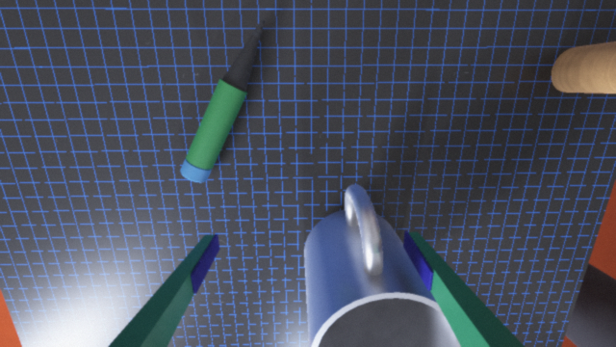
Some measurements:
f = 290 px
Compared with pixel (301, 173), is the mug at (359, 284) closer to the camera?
yep

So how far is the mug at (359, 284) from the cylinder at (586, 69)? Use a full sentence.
The vector from the mug at (359, 284) to the cylinder at (586, 69) has a length of 19.3 cm.

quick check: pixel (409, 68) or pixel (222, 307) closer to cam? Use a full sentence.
Of pixel (409, 68) and pixel (222, 307), the camera is closer to pixel (409, 68).

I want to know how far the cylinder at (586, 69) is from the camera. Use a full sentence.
From where the picture was taken, the cylinder at (586, 69) is about 17.8 cm away.

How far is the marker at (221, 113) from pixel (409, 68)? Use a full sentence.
The 3D distance between the marker at (221, 113) and pixel (409, 68) comes to 13.0 cm.

